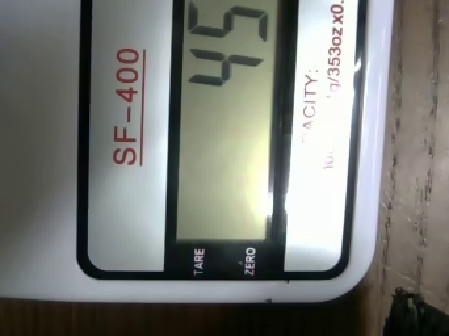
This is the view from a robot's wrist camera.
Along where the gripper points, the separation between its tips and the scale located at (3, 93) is 1.3 centimetres.
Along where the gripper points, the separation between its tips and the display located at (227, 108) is 1.3 centimetres.
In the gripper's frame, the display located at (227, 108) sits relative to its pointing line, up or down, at 4.6 centimetres up.
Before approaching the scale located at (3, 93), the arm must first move 3.6 centimetres to the left and 4.9 centimetres up.
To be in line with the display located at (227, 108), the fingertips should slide 0.9 centimetres to the right.
